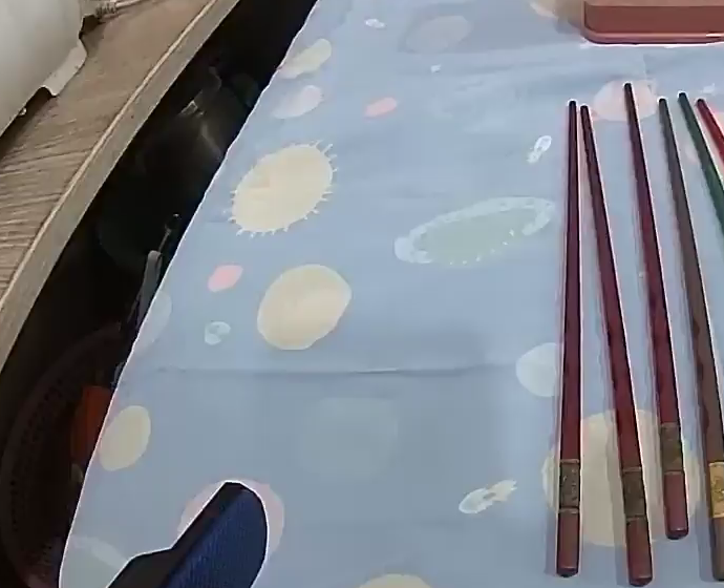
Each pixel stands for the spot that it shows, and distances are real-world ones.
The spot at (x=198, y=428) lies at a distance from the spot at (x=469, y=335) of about 0.13 metres.
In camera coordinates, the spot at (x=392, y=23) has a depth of 0.45 metres.
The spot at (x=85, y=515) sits 0.28 metres from the camera.
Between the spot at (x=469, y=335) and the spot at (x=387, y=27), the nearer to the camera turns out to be the spot at (x=469, y=335).
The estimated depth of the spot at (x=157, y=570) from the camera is 0.09 metres.
